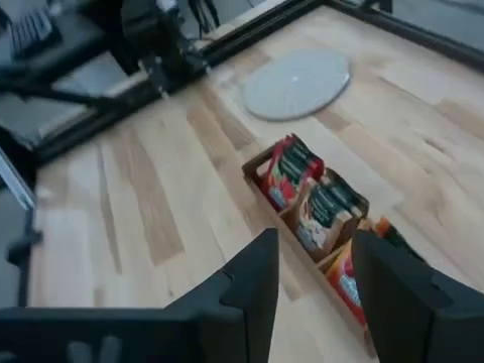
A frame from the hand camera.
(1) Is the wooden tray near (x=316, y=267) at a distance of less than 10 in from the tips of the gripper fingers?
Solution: yep
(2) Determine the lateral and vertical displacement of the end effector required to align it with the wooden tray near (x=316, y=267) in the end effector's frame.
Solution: right by 0.7 in, down by 5.0 in
